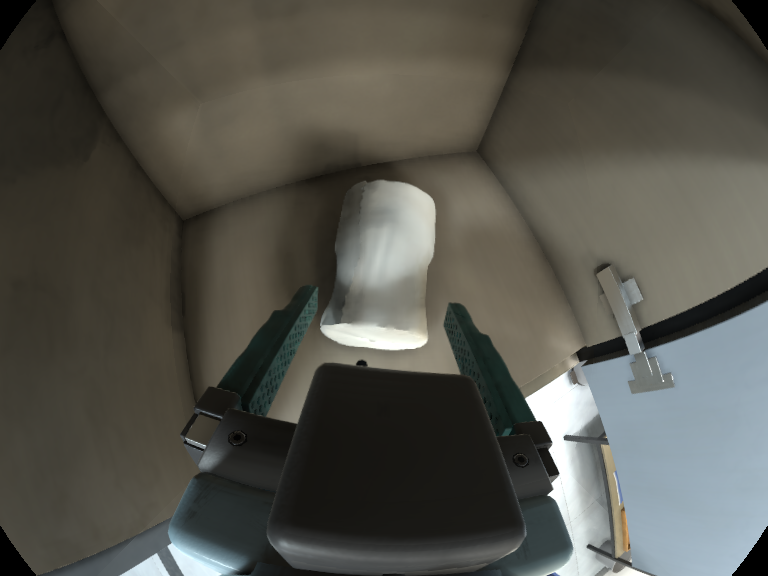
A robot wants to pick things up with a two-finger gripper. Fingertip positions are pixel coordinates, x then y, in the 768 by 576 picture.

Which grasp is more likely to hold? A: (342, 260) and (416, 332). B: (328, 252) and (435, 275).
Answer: B

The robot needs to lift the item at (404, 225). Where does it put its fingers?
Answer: [[323, 256], [440, 273]]

